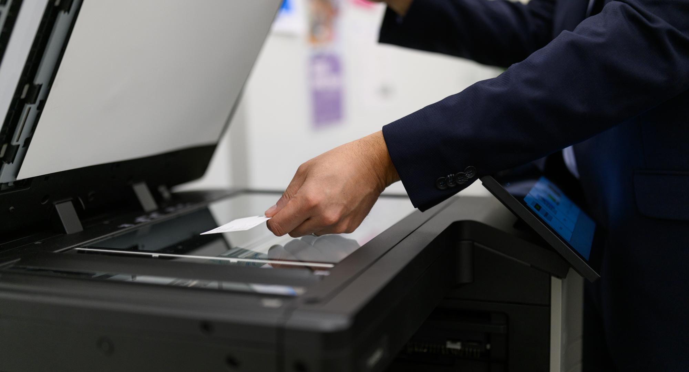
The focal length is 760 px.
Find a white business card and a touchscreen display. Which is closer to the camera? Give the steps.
White business card: pixel (239, 224), depth ≈ 72.2 cm
Touchscreen display: pixel (561, 215), depth ≈ 81.9 cm
Comparison: 72.2 < 81.9
Closer to the camera: white business card
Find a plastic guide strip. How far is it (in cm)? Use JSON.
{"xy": [208, 258], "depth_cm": 67.7}
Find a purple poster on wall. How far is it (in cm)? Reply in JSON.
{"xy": [326, 88], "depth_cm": 233.8}
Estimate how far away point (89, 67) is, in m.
0.717
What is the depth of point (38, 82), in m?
0.684
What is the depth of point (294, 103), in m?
2.139
